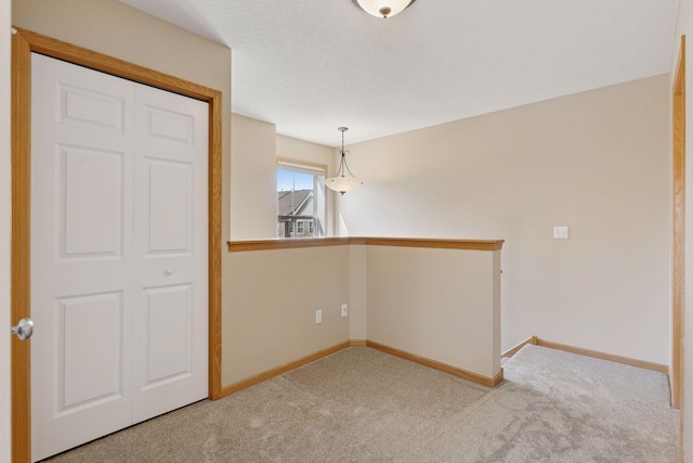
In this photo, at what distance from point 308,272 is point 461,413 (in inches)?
59.7

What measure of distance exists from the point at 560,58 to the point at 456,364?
7.94ft

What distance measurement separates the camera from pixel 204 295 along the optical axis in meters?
2.26

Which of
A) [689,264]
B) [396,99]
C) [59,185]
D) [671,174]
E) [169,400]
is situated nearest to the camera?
[689,264]

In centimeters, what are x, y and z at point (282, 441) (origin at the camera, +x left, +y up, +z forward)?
(35, -113, 182)

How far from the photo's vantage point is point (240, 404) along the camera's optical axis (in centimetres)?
219

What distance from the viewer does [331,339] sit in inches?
122

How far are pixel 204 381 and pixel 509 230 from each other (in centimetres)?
317

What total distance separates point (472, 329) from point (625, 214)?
1737 mm

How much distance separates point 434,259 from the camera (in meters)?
2.77

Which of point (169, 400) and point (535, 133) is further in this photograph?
point (535, 133)

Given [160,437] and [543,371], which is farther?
[543,371]

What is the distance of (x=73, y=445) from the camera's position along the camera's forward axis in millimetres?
1770

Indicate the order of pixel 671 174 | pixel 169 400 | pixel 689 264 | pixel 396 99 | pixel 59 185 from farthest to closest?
pixel 396 99 > pixel 671 174 > pixel 169 400 > pixel 59 185 > pixel 689 264

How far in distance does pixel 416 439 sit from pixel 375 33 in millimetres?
2448

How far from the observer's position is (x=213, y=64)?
7.48 ft

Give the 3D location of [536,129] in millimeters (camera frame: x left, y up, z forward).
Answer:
(-1910, 1023, 3396)

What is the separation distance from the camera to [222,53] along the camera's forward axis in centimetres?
232

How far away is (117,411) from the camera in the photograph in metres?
1.91

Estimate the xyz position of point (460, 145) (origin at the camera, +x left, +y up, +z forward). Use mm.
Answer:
(-1356, 1015, 4012)

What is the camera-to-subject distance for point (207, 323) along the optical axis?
228cm

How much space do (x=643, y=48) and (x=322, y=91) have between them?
243 cm

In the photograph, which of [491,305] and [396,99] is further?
[396,99]
